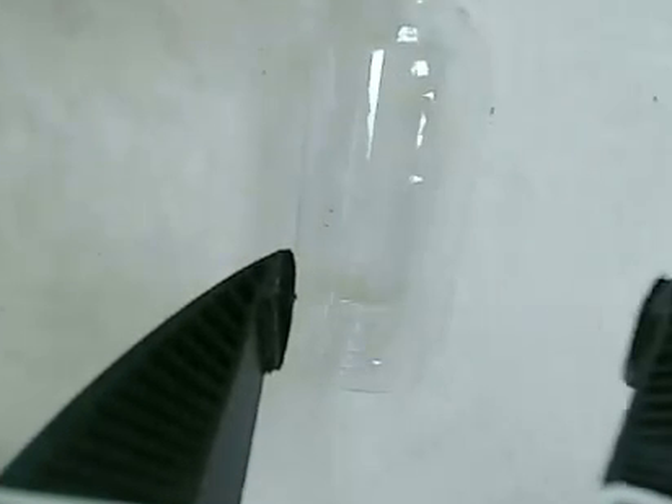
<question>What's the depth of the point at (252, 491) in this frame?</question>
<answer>25.5 cm.</answer>
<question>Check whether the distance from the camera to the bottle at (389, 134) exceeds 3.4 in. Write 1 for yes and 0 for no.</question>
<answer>1</answer>
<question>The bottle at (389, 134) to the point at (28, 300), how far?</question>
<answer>12.0 cm.</answer>
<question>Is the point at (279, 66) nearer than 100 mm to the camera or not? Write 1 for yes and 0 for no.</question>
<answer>0</answer>
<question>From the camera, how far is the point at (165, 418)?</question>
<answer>9.8 cm.</answer>
